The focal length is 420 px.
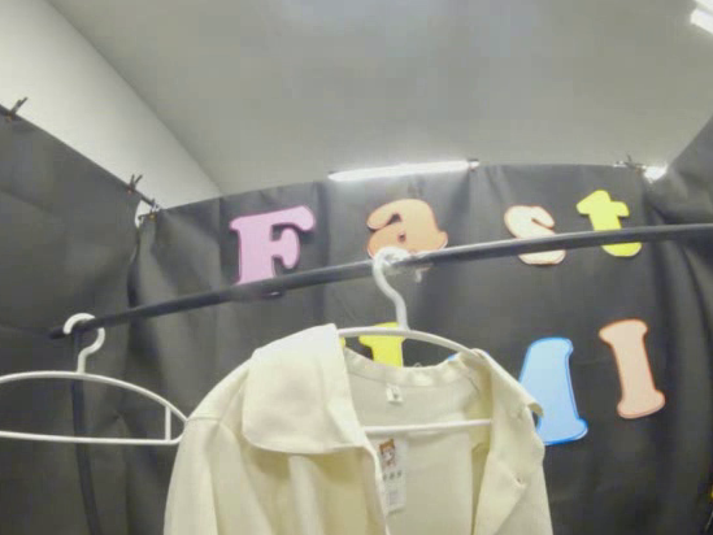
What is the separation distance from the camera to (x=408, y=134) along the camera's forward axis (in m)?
2.862

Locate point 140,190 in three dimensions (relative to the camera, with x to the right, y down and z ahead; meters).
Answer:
(-0.947, -0.438, 1.675)

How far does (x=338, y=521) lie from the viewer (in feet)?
0.958

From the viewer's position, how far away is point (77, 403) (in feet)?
1.646

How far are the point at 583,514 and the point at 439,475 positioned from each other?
0.805m

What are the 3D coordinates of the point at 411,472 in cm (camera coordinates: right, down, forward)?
(6.6, 24.8, 39.8)

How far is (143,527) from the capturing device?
792mm

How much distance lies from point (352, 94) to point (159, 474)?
2.592 metres

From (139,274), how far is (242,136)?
181.2 cm

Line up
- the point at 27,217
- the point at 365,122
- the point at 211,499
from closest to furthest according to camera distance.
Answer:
the point at 211,499
the point at 27,217
the point at 365,122

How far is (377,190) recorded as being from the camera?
4.868 feet

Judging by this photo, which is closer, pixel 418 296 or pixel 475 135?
pixel 418 296

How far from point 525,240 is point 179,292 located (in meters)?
1.196

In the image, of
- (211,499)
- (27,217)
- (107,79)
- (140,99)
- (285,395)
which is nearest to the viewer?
(211,499)

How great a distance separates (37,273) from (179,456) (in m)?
1.024

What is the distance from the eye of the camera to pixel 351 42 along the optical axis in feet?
7.094

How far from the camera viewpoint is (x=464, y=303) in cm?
120.6

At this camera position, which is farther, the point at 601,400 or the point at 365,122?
the point at 365,122

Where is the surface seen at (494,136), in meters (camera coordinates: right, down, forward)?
(1.005, -1.102, 2.776)

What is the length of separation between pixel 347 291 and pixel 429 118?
1.988 meters

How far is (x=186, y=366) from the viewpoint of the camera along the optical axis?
45.89 inches

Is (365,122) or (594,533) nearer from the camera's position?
(594,533)

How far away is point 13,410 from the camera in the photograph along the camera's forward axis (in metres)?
0.673
